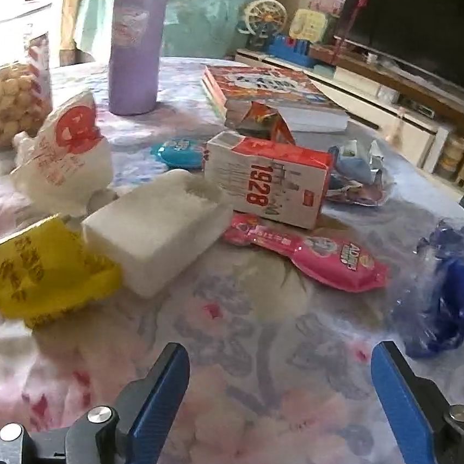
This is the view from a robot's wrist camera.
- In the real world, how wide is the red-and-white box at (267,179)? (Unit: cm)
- 5.0 cm
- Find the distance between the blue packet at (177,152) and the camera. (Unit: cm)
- 25.9 cm
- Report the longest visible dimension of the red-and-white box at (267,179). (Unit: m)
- 0.081 m
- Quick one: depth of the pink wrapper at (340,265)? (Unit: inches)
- 7.4 in
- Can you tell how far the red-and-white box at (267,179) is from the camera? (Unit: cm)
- 20.8 cm
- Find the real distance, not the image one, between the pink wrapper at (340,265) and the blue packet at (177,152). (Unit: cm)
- 16.7 cm
